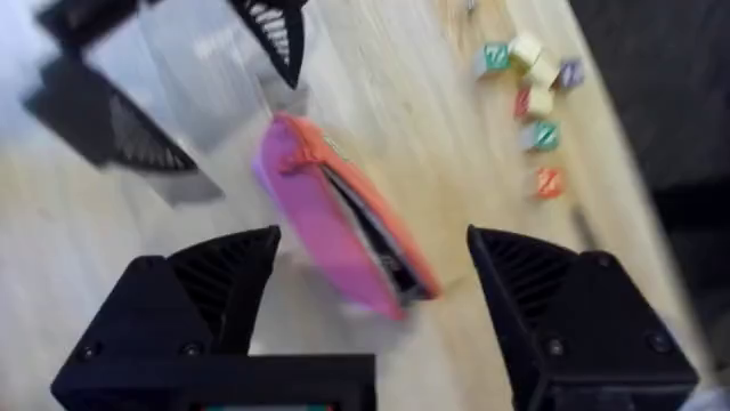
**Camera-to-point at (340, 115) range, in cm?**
45.8

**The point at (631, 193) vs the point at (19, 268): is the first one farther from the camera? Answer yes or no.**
Yes

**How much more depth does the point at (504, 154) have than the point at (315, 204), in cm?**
12.1

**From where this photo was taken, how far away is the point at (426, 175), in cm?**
47.2

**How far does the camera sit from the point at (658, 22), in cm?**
164.6

